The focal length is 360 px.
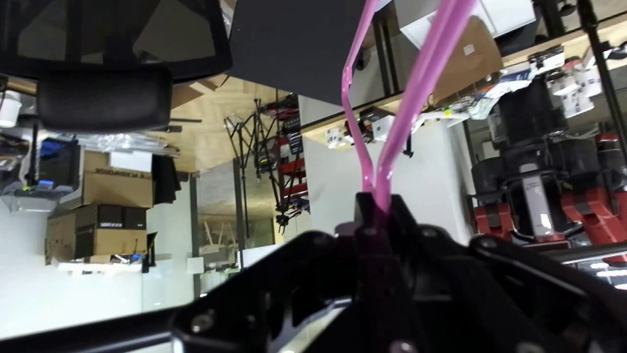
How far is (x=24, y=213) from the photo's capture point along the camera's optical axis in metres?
3.346

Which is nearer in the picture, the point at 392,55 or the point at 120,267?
the point at 392,55

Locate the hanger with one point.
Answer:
(412, 110)

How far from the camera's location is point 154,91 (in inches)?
30.65

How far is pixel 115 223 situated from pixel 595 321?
12.790ft

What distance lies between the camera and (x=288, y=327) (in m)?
0.106

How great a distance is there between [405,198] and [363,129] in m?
0.542

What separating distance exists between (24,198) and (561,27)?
413.5 centimetres

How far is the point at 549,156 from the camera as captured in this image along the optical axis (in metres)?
2.095

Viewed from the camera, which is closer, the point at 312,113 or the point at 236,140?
the point at 312,113

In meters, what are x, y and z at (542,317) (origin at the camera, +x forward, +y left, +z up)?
(0.105, -0.066, -0.041)

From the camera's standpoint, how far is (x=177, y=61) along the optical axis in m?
0.847

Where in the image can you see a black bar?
[83,329]

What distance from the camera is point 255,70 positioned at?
0.959 meters

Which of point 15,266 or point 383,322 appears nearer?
point 383,322

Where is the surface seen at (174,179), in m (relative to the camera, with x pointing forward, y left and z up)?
(4.235, 1.662, -0.009)

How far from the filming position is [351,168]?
2.491m

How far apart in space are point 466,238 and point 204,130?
8.881 ft

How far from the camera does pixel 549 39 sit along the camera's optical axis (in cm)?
153.1
